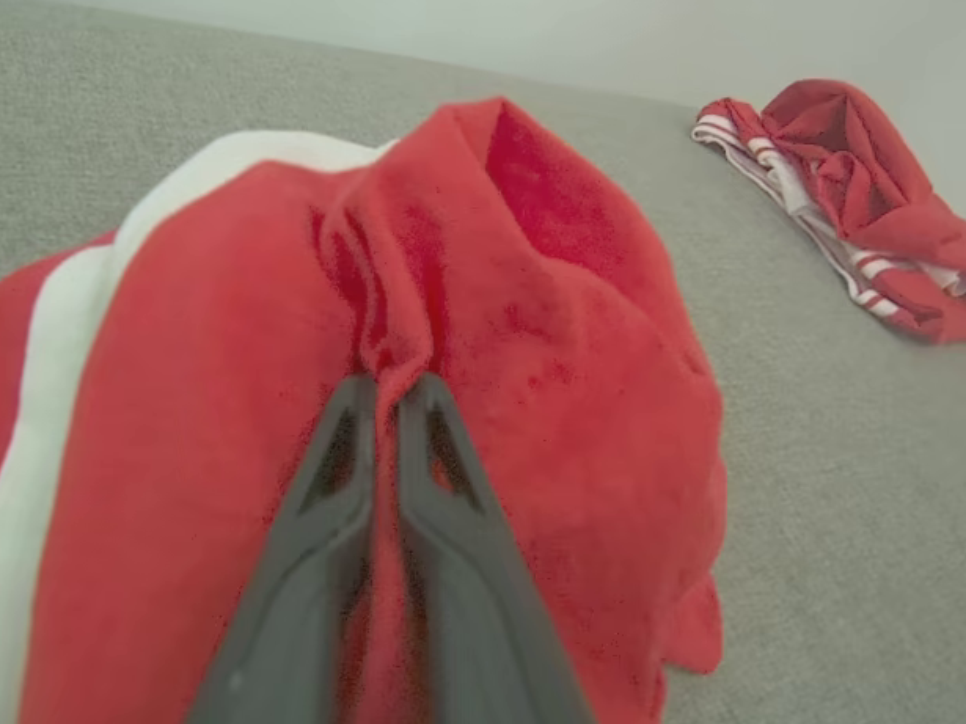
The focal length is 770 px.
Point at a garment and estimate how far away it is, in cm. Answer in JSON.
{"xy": [819, 149], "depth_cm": 41.1}
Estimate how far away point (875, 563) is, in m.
0.255
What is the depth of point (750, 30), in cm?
64.9
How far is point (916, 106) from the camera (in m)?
0.830
